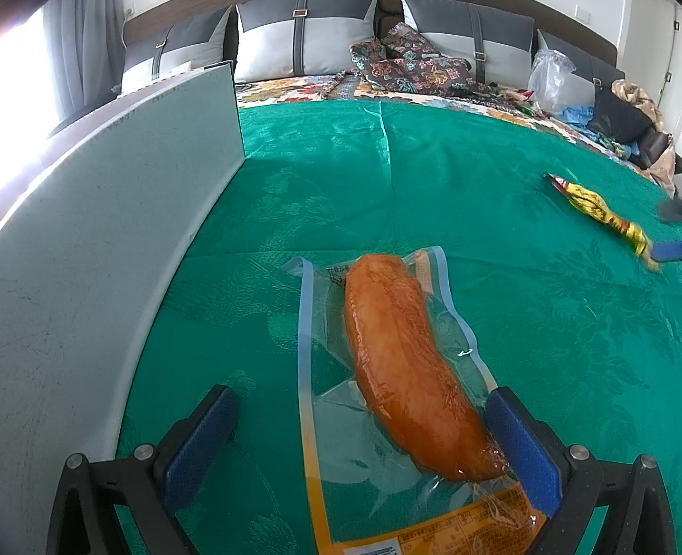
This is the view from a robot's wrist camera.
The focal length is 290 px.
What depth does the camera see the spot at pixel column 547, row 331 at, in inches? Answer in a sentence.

The estimated depth of the spot at pixel column 547, row 331 from the camera is 4.9 in.

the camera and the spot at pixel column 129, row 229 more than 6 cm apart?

yes

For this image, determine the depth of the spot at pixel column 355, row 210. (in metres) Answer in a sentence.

The distance between the lens and the spot at pixel column 355, row 210 is 0.189 m.

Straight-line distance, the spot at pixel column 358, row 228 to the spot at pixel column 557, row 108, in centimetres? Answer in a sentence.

The vector from the spot at pixel column 358, row 228 to the spot at pixel column 557, row 108 has a length of 123.8 cm.

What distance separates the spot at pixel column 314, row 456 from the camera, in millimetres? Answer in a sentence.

The spot at pixel column 314, row 456 has a depth from the camera of 93 mm.

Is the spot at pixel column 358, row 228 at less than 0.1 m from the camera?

no

